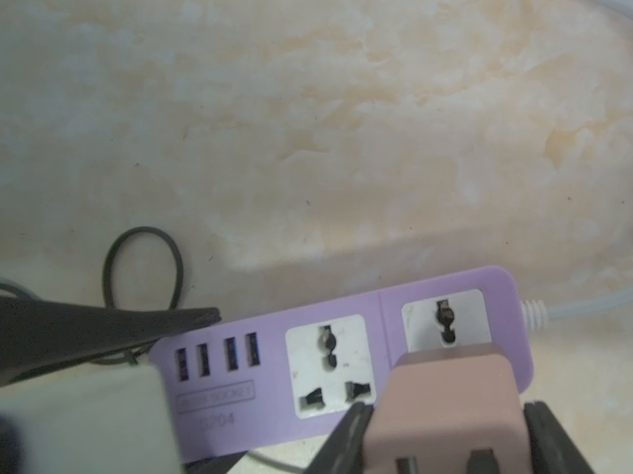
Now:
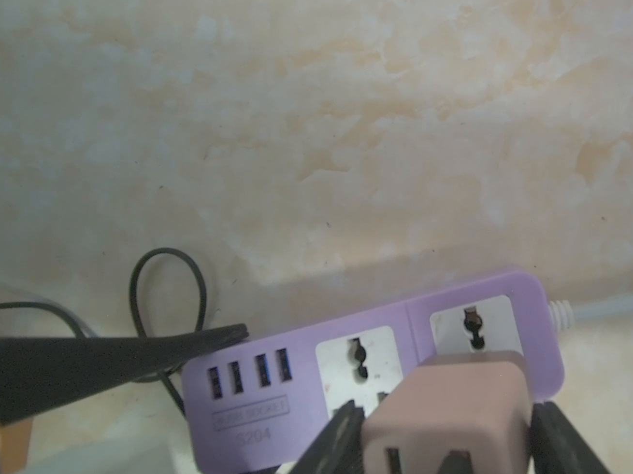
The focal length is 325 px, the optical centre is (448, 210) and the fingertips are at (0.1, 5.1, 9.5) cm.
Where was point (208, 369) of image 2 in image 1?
[176, 351]
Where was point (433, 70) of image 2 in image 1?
[412, 60]
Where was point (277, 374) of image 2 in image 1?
[245, 358]
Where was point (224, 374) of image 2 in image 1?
[192, 356]
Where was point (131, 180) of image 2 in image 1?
[106, 157]
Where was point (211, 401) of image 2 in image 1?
[177, 383]
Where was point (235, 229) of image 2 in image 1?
[213, 206]
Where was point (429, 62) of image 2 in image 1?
[409, 53]
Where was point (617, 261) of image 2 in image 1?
[582, 237]
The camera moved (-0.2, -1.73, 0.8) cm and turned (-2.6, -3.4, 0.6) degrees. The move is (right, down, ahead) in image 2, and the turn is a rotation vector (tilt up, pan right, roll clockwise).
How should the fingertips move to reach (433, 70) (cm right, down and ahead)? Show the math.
Match in image 1: (412, 60)
Lens distortion: small
With the camera's turn undone = (412, 60) rotated by (2.6, 3.4, -0.6) degrees = (429, 43)
Disparity in y = 43 − 70 = -27 px
Pixels from centre = 43 − 210 = -167 px
Depth = (focal length × move down − pixels from centre × move ahead) / disparity = (325 × (-1.73) − (-167) × 0.8) / (-27) = (-562.25 − (-133.6)) / (-27) = -428.65 / (-27) = 15.9 cm
Right of the camera ≈ -0.7 cm
Down from the camera ≈ -6.4 cm
Offset = (right, down, depth) − fingertips = (-0.7, -6.4, 15.9) − (0.1, 5.1, 9.5) = (-0.8, -11.5, 6.4) cm
Between the fingers? no
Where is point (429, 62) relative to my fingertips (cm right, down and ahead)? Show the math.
Match in image 1: (409, 53)
Lens distortion: small
With the camera's turn undone = (409, 53) rotated by (2.6, 3.4, -0.6) degrees = (426, 36)
Disparity in y = 36 − 62 = -26 px
Pixels from centre = 36 − 210 = -174 px
Depth = (focal length × move down − pixels from centre × move ahead) / disparity = (325 × (-1.73) − (-174) × 0.8) / (-26) = (-562.25 − (-139.2)) / (-26) = -423.05 / (-26) = 16.3 cm
Right of the camera ≈ -0.9 cm
Down from the camera ≈ -6.9 cm
Offset = (right, down, depth) − fingertips = (-0.9, -6.9, 16.3) − (0.1, 5.1, 9.5) = (-1.0, -12.0, 6.8) cm
Between the fingers? no
